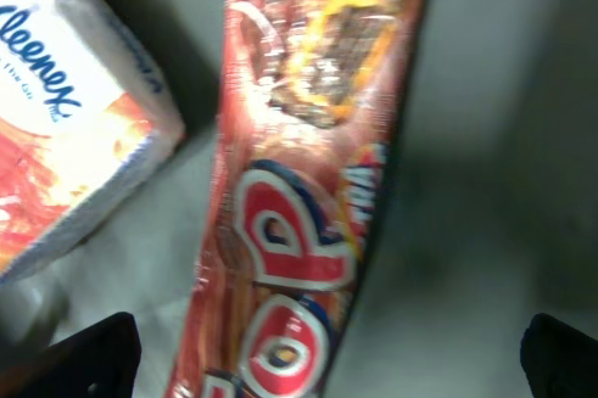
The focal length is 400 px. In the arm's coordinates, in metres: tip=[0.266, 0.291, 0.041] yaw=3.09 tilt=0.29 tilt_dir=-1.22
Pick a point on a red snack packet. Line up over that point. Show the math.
Red snack packet: at (303, 184)
Going straight down, the gripper lands at: (327, 326)
Gap right in the picture ≈ -0.006 m
Gap up in the picture ≈ 0.036 m
Picture right, in the arm's axes = (cos(yaw), sin(yaw)) = (cos(3.09), sin(3.09)) = (-0.999, 0.052)
Picture up, in the arm's axes = (-sin(yaw), cos(yaw)) = (-0.052, -0.999)
Move = gap right · picture right + gap up · picture up = -0.006 · (-0.999, 0.052) + 0.036 · (-0.052, -0.999) = (0.004, -0.036) m
Target = tip + move = (0.266, 0.291) + (0.004, -0.036) = (0.270, 0.255) m
Length of the move = √(0.004² + (-0.036)²) = 0.036 m
Lined up already (within 0.02 m)? 0.036 ≥ 0.02, so no
